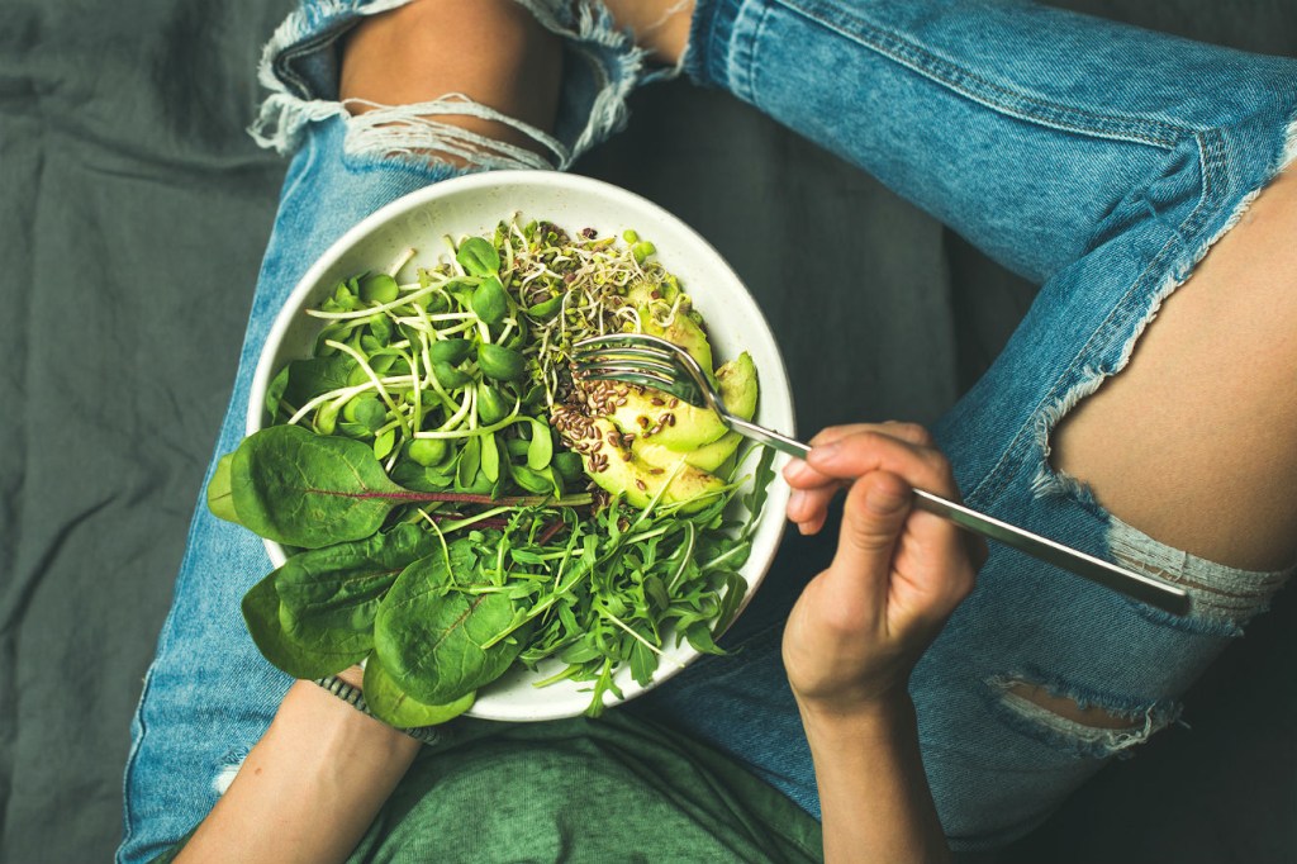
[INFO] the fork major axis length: 21.6 cm
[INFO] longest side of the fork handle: 13.6 cm
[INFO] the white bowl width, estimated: 18.1 cm
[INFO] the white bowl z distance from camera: 49.2 cm
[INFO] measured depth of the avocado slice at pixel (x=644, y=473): 46.7 cm
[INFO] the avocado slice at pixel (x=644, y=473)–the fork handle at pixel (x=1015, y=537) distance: 13.1 cm
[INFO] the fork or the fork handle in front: The fork handle
